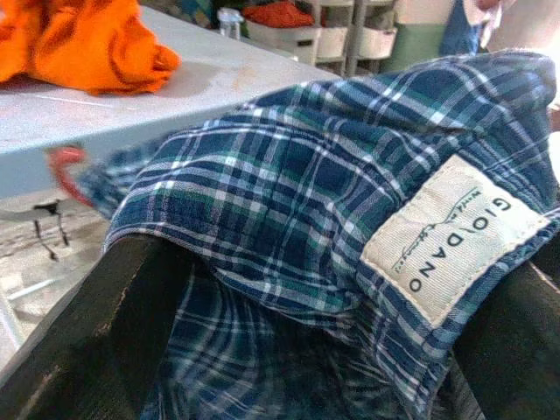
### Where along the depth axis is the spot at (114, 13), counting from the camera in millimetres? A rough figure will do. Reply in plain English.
The spot at (114, 13) is at a depth of 417 millimeters.

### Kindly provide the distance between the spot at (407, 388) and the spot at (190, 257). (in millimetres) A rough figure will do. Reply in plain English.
The spot at (407, 388) and the spot at (190, 257) sit about 58 millimeters from each other.

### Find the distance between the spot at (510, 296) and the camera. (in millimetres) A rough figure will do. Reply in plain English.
The z-distance from the camera to the spot at (510, 296) is 63 millimeters.

